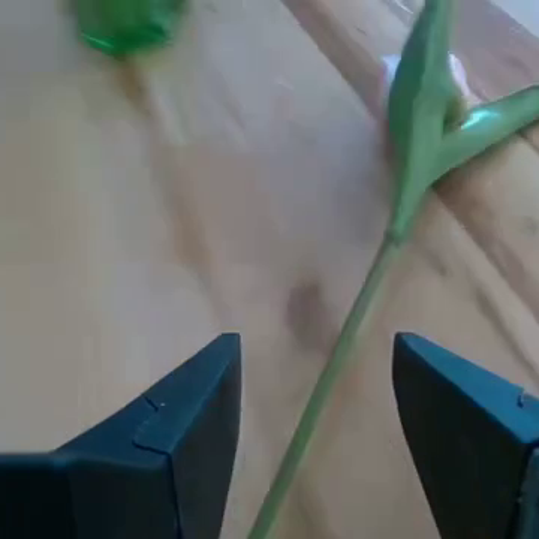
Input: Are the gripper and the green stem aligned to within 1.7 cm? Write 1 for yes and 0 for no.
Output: 0
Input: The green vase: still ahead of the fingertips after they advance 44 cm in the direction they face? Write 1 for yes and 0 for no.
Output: 0
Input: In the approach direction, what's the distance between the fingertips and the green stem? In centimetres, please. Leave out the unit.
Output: 4.7
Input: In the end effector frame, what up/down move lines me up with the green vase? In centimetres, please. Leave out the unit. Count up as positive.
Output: 8.9
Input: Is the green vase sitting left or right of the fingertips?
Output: left
